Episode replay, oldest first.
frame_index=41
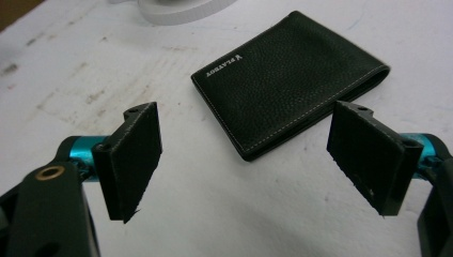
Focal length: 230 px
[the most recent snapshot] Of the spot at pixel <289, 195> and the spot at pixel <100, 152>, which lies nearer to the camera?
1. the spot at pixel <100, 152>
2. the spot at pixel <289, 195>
1
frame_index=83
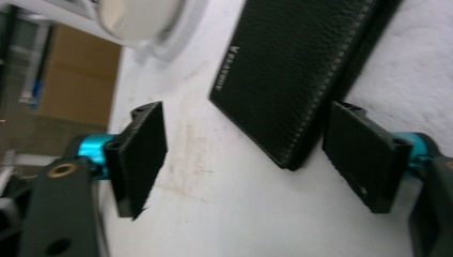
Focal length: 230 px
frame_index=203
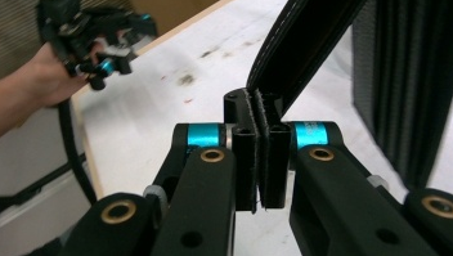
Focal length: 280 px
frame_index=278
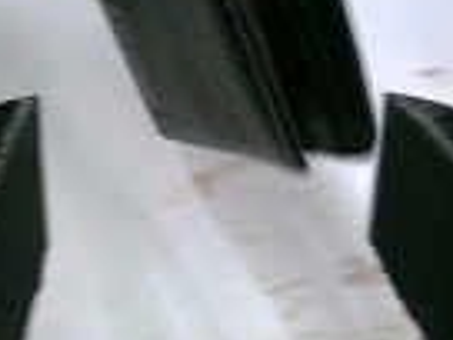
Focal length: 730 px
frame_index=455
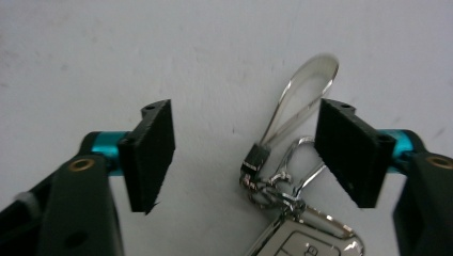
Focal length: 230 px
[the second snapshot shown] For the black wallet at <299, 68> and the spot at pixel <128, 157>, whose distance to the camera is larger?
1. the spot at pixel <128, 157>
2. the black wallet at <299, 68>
2
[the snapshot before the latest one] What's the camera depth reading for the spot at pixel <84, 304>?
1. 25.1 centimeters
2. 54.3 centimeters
1
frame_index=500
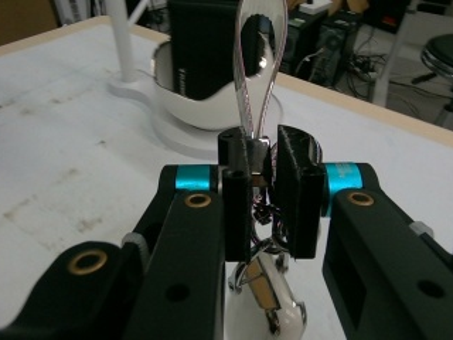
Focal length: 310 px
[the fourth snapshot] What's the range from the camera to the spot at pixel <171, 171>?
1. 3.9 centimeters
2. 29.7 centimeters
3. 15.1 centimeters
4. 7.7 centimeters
2
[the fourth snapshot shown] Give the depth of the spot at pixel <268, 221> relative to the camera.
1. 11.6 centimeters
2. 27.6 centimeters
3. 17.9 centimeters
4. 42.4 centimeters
2
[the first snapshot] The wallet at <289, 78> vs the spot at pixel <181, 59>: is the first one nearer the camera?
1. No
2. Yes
2
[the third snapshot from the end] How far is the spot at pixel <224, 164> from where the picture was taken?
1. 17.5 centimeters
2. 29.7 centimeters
2
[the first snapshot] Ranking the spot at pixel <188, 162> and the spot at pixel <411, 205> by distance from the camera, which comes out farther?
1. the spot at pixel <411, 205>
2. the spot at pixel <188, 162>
2
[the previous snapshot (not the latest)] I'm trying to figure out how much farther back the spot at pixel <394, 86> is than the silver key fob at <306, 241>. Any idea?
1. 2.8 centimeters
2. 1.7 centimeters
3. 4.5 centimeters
3
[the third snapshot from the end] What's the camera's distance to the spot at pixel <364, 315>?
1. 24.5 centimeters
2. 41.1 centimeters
1
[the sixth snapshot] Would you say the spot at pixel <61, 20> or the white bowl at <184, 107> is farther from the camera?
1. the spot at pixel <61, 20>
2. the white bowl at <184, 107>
1
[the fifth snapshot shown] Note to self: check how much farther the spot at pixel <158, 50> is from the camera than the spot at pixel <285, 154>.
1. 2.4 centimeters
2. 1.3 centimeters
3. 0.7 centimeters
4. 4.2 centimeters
4
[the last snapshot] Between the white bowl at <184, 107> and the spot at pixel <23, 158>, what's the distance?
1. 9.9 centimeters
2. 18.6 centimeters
2
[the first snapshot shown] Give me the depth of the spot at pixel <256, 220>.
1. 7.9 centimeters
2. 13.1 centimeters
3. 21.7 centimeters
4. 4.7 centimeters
2
